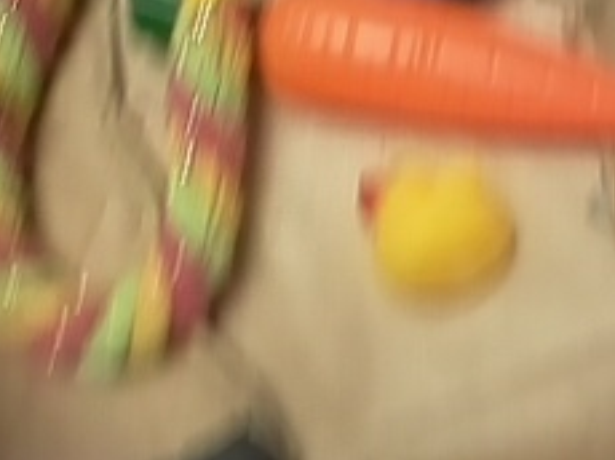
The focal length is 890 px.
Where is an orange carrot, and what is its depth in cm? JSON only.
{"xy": [351, 46], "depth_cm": 19.6}
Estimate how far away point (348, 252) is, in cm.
21.6
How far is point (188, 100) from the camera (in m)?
0.196
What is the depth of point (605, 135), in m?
0.203
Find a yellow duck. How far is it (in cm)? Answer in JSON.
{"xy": [439, 220], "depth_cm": 19.6}
